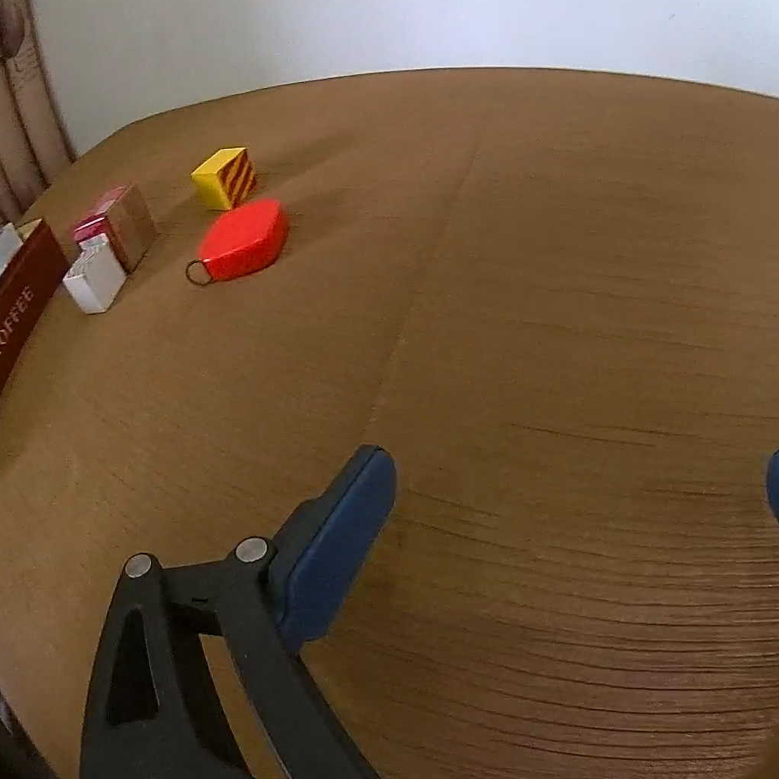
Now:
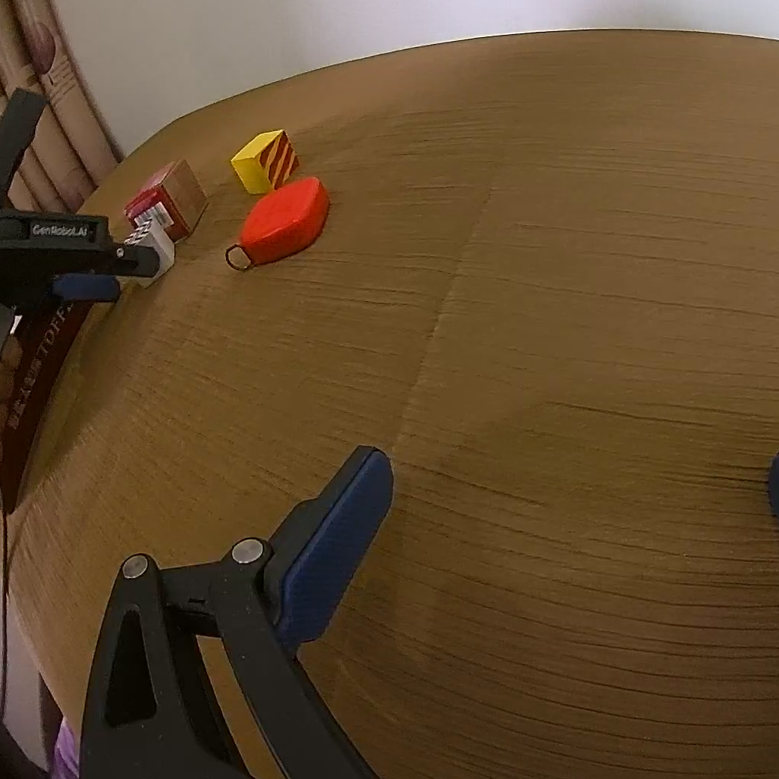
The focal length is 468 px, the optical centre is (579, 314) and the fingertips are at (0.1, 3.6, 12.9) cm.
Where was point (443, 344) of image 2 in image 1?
[402, 367]
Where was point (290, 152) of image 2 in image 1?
[249, 171]
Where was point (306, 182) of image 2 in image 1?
[265, 202]
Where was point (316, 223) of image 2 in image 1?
[276, 243]
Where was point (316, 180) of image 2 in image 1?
[276, 201]
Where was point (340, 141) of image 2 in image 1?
[297, 163]
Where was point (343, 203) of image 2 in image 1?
[301, 226]
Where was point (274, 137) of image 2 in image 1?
[236, 154]
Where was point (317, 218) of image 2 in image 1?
[277, 239]
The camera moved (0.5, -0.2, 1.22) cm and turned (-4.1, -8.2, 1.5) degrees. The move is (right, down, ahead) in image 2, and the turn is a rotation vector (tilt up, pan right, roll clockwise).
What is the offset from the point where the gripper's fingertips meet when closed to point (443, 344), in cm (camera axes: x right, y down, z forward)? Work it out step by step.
Match in image 1: (402, 367)
Lens distortion: too large to triangulate
Depth ≈ 15.7 cm
Right of the camera = (x - centre x) * depth / focal length = (443 - 579) * 15.7 / 468 = -4.6 cm
Down from the camera = (y - centre y) * depth / focal length = (344 - 314) * 15.7 / 468 = 1.0 cm
From the fingertips = (right, down, depth) - fingertips = (-4.6, 1.0, 15.7) - (0.1, 3.6, 12.9) = (-4.7, -2.6, 2.8) cm
Between the fingers? no
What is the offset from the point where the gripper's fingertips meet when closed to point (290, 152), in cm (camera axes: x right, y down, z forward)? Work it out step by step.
Match in image 1: (249, 171)
Lens distortion: too large to triangulate
Depth ≈ 24.6 cm
Right of the camera ≈ -18.7 cm
Down from the camera ≈ -10.4 cm
From the fingertips = (right, down, depth) - fingertips = (-18.7, -10.4, 24.6) - (0.1, 3.6, 12.9) = (-18.8, -14.0, 11.7) cm
Between the fingers? no
